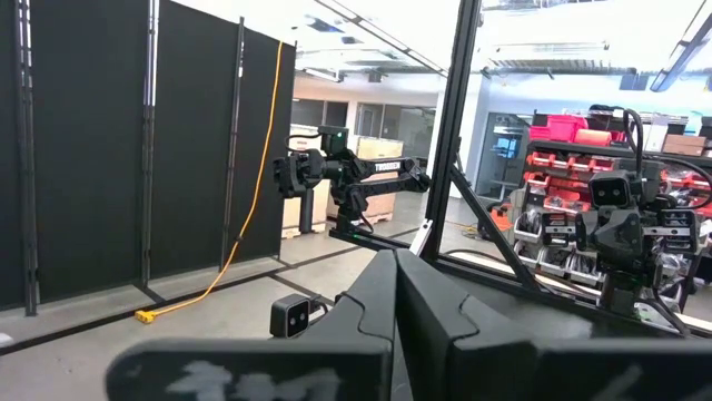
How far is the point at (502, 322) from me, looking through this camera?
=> About 6.2 cm.
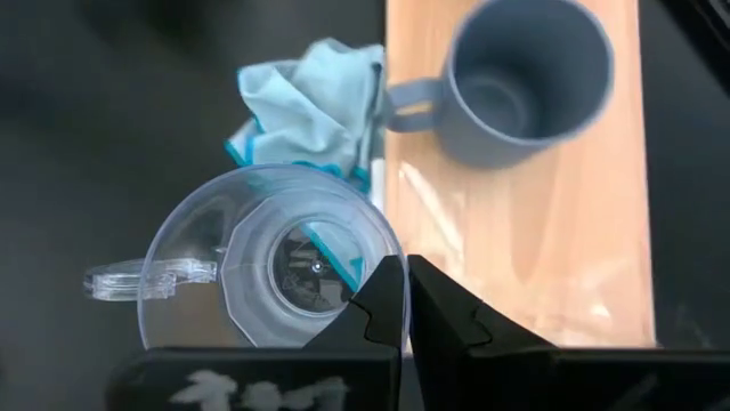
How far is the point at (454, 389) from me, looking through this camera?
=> About 6.3 cm.
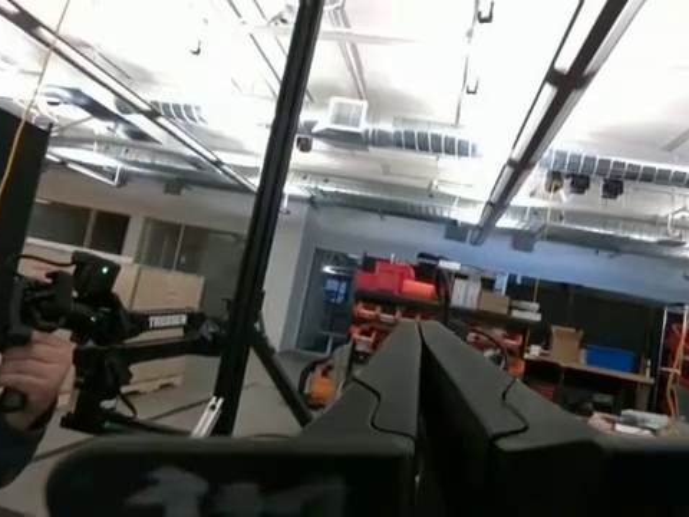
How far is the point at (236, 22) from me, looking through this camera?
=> About 265.9 cm.
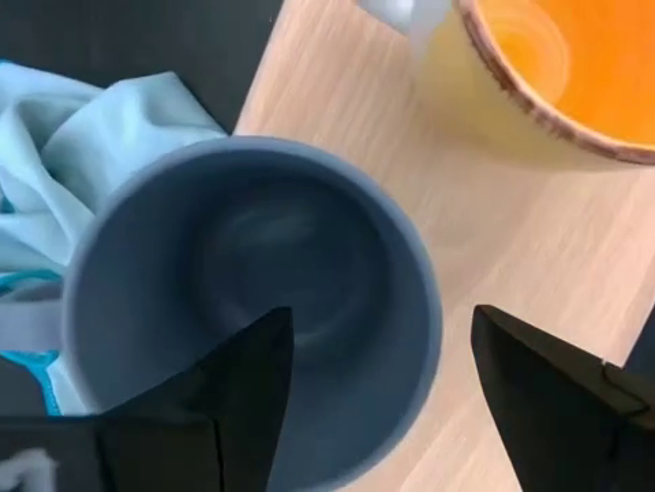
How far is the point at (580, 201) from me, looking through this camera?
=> About 18.4 cm.
